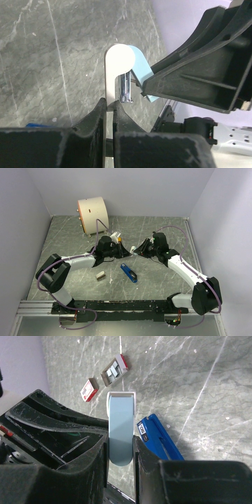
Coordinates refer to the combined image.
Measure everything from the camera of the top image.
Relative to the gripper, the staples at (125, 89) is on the right.
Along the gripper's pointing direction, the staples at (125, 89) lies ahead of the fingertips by 5mm.
